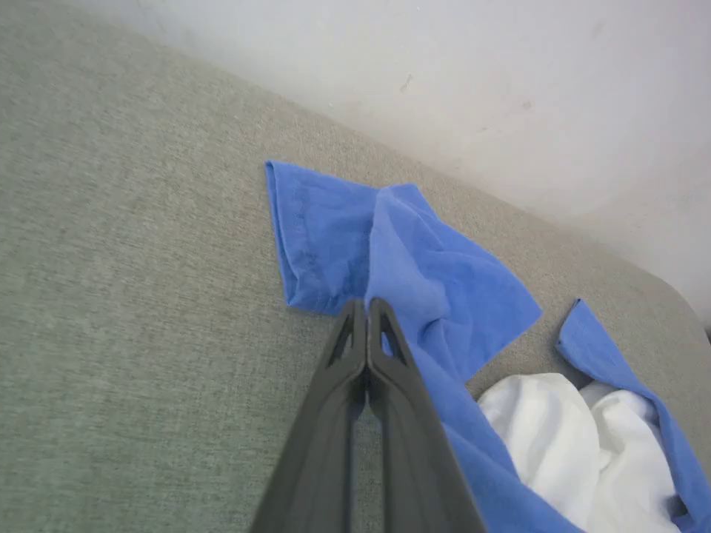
Of the two, the point at (25,237) and the point at (547,480), the farther is the point at (547,480).
The estimated depth of the point at (315,231) from the camera is 8.5 inches.
In terms of distance to the camera, between the point at (392,152) and the point at (125,84) the larger belongs to the point at (392,152).
The camera sees the point at (111,38) at a depth of 8.8 inches.
